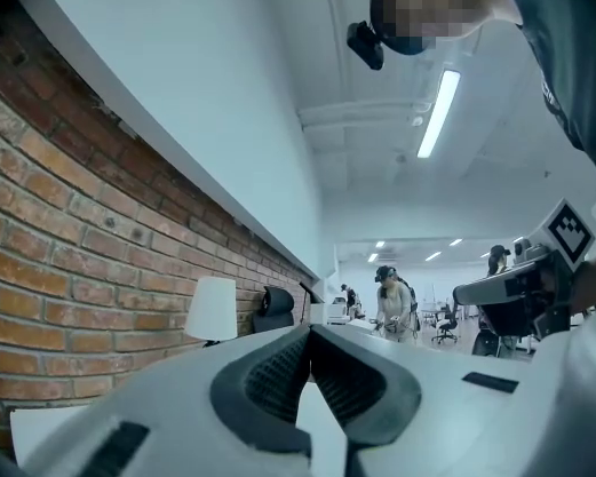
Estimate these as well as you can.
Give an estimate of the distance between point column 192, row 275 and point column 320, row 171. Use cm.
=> roughly 265.1 cm
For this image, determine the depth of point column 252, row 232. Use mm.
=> roughly 1035 mm
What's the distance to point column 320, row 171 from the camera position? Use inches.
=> roughly 109.2 in
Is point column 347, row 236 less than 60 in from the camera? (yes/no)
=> no
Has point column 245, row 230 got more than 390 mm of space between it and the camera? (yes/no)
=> yes
